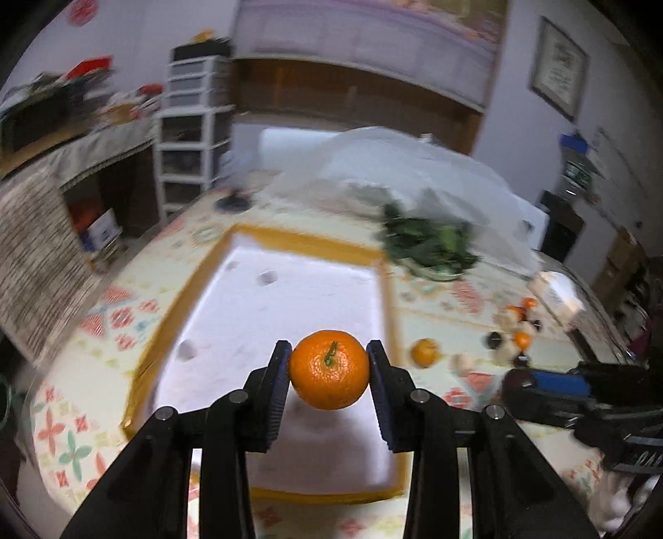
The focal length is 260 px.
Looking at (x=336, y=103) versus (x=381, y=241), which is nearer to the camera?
(x=381, y=241)

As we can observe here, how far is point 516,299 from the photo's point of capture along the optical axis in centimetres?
43.0

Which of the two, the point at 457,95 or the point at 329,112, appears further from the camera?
the point at 329,112

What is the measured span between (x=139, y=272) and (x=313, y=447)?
0.321 meters

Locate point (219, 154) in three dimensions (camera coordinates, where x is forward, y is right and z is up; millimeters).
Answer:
(1236, -632, 728)

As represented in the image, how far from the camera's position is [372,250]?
363 mm

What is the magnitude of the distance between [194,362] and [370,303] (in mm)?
228

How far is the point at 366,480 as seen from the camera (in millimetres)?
165

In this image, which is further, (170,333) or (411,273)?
(411,273)

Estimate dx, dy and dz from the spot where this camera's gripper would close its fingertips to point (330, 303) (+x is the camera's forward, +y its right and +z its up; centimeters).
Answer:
(19.1, 0.2, 0.6)

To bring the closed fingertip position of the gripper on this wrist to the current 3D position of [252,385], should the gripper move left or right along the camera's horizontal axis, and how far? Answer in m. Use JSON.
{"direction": "left", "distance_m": 0.027}

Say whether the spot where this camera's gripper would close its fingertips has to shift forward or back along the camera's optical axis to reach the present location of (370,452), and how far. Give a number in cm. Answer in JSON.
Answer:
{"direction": "forward", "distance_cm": 5.6}

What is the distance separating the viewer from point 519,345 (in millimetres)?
296

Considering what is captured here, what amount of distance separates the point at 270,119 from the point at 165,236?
127.9 cm

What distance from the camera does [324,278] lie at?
1.165ft

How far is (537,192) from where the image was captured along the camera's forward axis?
1268 millimetres

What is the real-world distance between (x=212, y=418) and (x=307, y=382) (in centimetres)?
4.5

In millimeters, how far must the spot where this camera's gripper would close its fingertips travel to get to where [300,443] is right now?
119

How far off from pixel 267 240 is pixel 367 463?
0.311m

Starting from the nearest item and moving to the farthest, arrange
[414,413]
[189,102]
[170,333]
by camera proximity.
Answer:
[414,413] → [170,333] → [189,102]

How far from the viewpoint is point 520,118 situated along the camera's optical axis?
0.993 meters

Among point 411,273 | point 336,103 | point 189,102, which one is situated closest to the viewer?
point 411,273

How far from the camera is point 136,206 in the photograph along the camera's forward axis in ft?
3.974

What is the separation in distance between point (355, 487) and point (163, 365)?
0.208 meters

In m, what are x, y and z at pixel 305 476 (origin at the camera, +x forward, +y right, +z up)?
(0.162, -0.020, -0.158)

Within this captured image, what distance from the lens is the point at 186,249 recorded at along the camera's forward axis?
1.148 feet

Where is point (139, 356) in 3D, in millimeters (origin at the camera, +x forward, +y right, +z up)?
(206, -201, -79)
